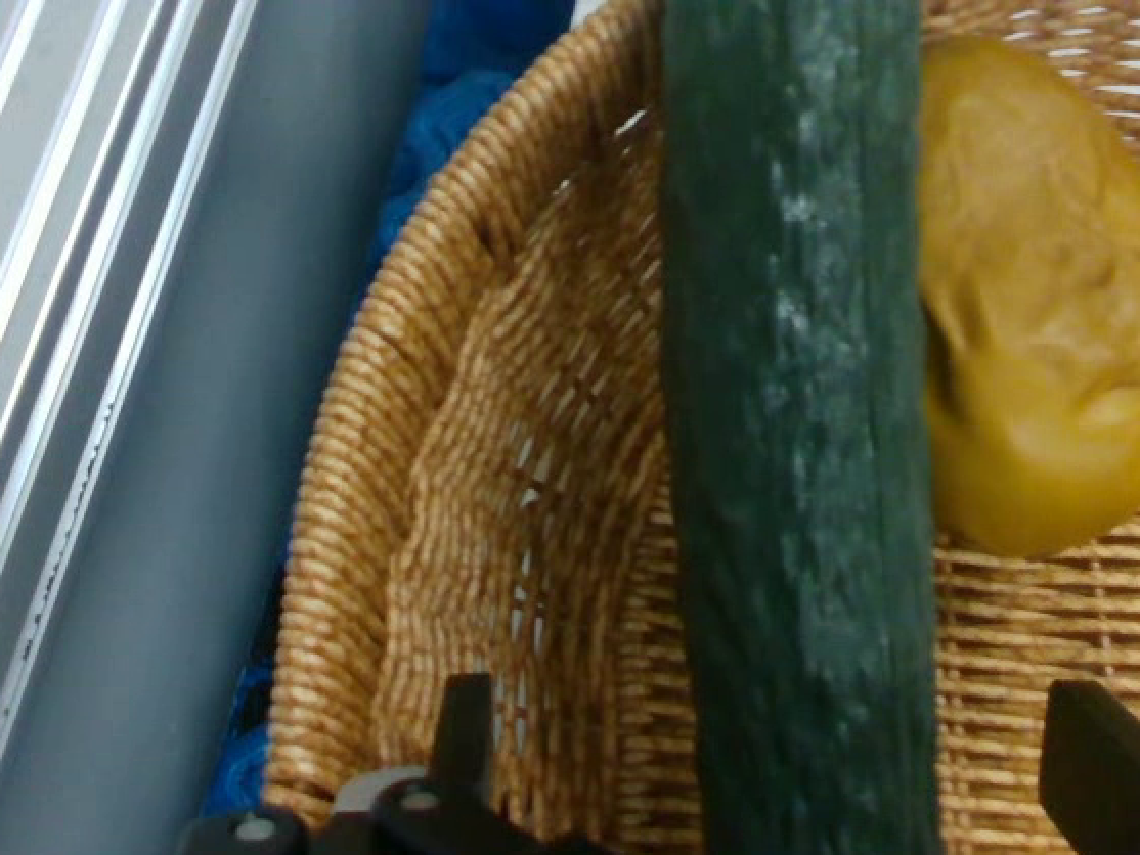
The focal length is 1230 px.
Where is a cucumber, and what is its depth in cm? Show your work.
Pixel: (799, 451)
Opposite edges: (672, 456), (928, 448)
Span in the image = √((928 − 672)² + (456 − 448)²) = 256 px
Physical span ≈ 3.6 cm
Depth = focal length × physical span ÷ span in the image = 1230 × 3.6 ÷ 256 = 17.3 cm
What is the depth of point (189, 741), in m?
0.526
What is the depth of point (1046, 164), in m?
0.197
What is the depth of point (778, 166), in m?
0.169
